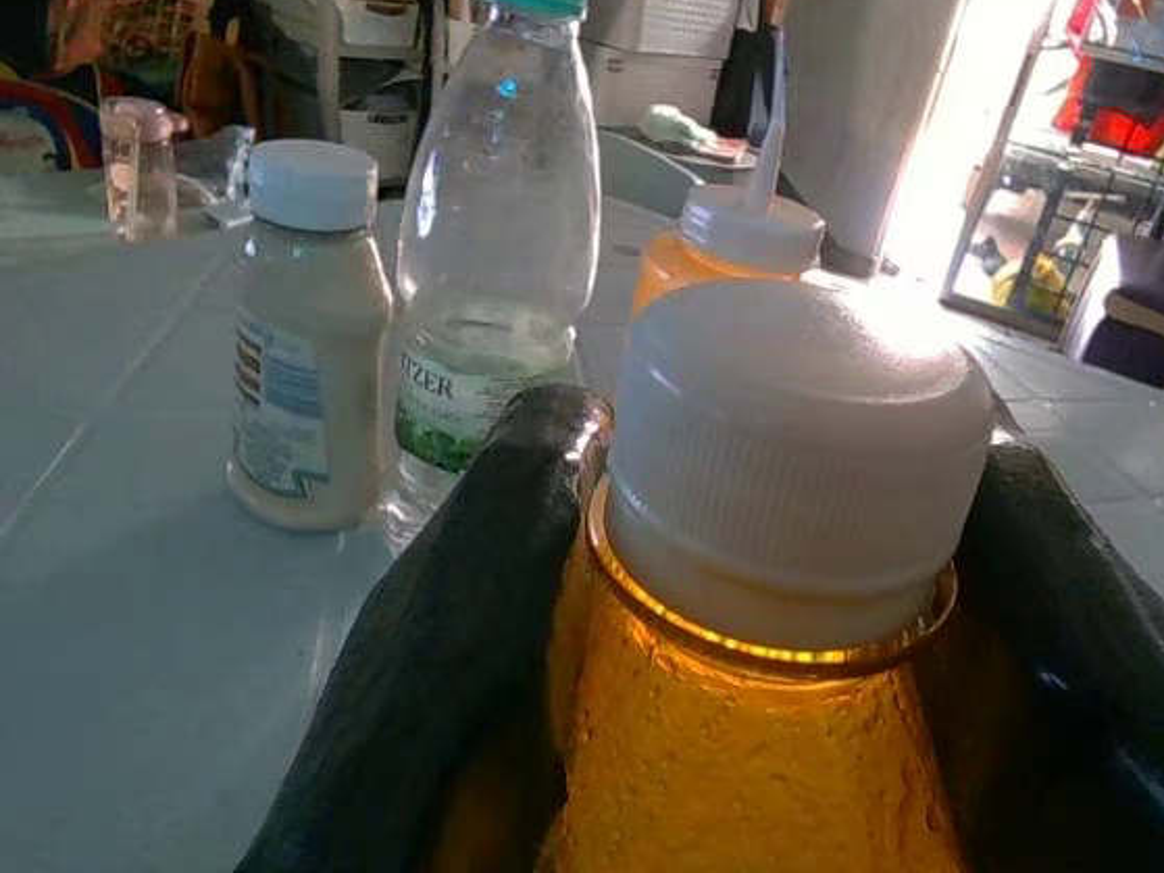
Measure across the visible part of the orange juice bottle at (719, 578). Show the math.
Actual size ≈ 2.9 cm
Edge pixels: (591, 571), (953, 593)
Apparent size = √((953 - 591)² + (593 - 571)²) = 363 px
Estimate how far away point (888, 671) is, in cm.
6.5
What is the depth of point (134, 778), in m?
0.210
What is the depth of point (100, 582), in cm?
26.3
